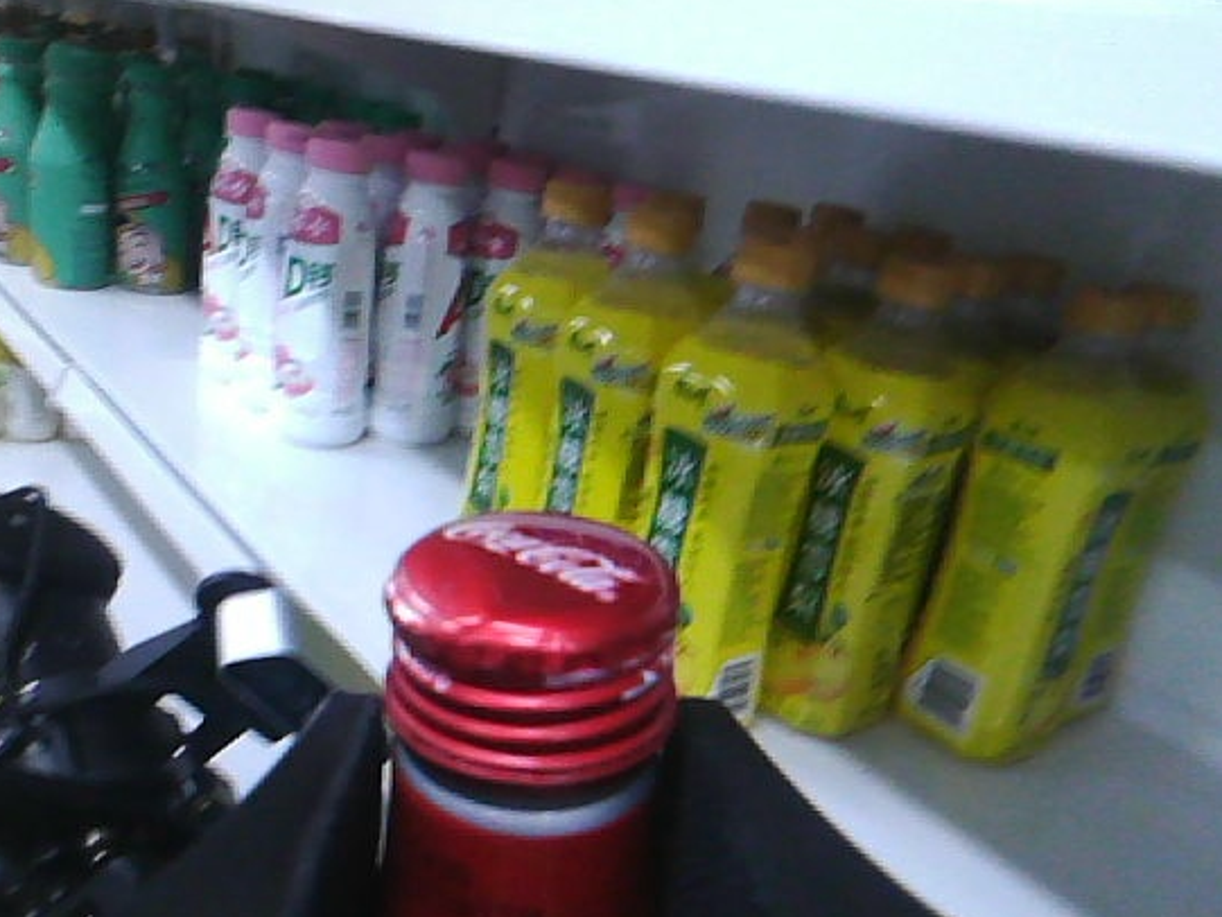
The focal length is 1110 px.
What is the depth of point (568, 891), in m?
0.100
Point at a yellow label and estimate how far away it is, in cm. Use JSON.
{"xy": [882, 482], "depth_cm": 45.0}
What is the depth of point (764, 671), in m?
0.498
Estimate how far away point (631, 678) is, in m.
0.097
